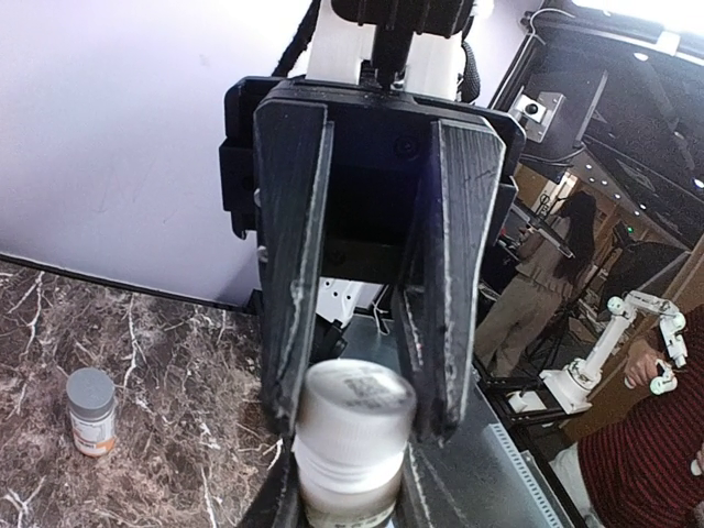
the surface at (452,72) or the surface at (209,283) in front	the surface at (452,72)
estimated 3D distance, the surface at (402,152) to the surface at (442,80)	3.5 cm
depth at the surface at (488,52)	59.5 cm
depth to the surface at (135,461)	35.8 cm
spatial distance the surface at (209,283) to the surface at (389,91)	67.0 cm
distance from camera to the surface at (442,80)	11.6 cm
the surface at (402,152) depth	10.8 cm
spatial distance the surface at (488,52) to the surface at (452,72)	63.2 cm
